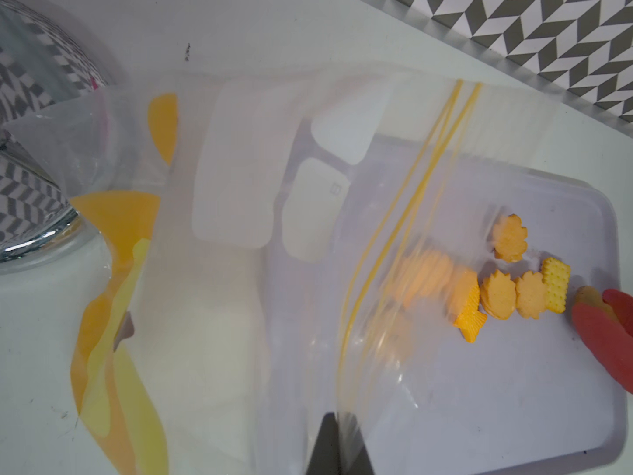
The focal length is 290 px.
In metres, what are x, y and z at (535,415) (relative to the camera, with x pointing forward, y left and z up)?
(0.275, -0.212, -0.162)

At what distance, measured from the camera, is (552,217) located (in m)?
0.312

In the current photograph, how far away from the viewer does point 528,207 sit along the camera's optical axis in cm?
30.3

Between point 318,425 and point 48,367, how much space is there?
0.168 m

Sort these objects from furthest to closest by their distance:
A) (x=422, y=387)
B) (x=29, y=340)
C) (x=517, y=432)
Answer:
(x=517, y=432)
(x=422, y=387)
(x=29, y=340)

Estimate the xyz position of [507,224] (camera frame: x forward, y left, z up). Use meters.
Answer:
(0.276, -0.180, 0.011)

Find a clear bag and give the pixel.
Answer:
(235, 294)

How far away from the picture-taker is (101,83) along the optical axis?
0.623 feet

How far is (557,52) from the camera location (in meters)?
0.325

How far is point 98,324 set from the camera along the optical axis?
6.91 inches

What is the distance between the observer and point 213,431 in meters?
0.181

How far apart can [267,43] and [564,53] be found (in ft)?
1.054

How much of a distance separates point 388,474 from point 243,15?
0.355 m

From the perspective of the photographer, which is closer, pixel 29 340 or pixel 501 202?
pixel 29 340

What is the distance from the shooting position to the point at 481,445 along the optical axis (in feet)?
0.826

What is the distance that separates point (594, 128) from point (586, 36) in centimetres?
10.6

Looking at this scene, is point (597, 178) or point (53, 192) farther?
point (597, 178)

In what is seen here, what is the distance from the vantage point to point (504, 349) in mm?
273
